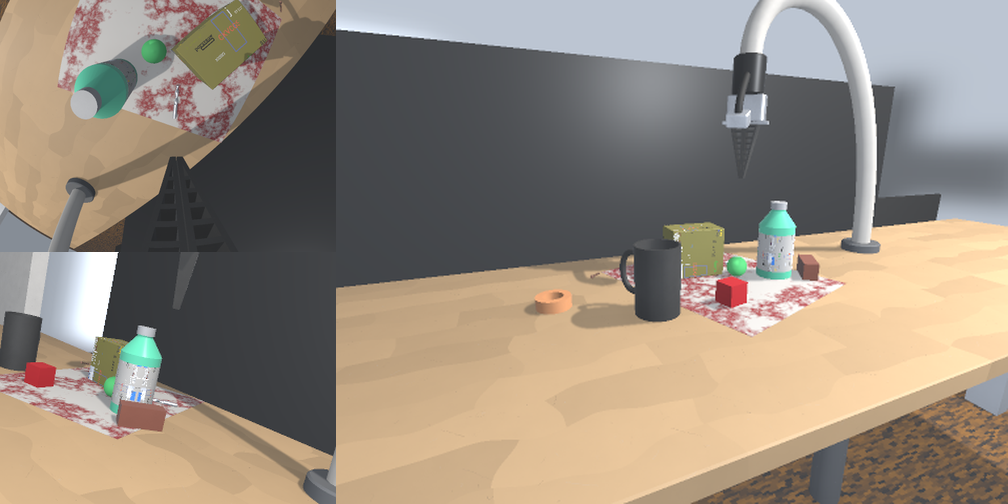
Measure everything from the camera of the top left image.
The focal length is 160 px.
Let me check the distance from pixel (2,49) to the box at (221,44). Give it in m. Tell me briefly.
Roughly 0.469 metres in a straight line.
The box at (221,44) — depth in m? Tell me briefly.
Somewhere near 0.166 metres.
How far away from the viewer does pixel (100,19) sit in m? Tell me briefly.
Roughly 0.219 metres from the viewpoint.
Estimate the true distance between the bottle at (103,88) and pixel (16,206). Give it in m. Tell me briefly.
approx 0.898 metres
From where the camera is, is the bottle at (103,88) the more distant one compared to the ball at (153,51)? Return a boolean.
False
